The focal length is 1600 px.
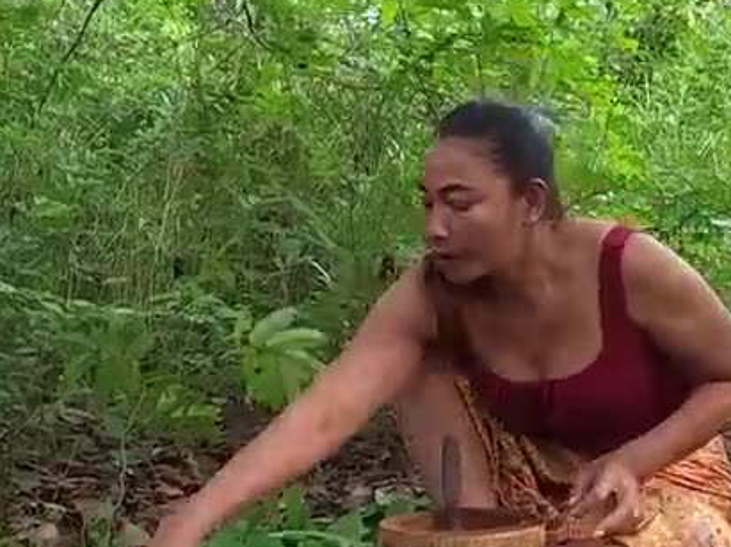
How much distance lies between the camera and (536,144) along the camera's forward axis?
9.35 feet

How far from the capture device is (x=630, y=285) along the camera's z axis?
2.95 m

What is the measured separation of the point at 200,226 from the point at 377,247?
485mm

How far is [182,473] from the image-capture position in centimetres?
398

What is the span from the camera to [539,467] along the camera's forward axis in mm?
3153

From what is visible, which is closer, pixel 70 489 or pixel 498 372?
pixel 498 372

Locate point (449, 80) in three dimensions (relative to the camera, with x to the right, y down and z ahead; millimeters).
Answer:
(247, -567, 4677)

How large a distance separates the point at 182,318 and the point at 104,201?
43 centimetres

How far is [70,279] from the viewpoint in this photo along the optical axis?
13.2ft

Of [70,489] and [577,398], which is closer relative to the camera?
[577,398]

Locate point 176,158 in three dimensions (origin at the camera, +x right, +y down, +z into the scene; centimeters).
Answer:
(-50, -31, 437)

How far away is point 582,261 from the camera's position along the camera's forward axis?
2979 mm

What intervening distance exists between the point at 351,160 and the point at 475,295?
5.35ft

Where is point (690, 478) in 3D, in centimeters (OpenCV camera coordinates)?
(63, 40, 306)

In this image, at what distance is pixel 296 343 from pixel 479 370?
0.36 meters

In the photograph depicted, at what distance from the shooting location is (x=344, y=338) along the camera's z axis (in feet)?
12.7

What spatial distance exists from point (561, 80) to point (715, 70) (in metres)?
1.69

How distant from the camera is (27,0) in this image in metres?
4.85

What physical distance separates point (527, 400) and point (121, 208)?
4.70 feet

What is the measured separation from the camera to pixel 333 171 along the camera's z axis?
4508mm

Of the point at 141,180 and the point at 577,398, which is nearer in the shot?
the point at 577,398
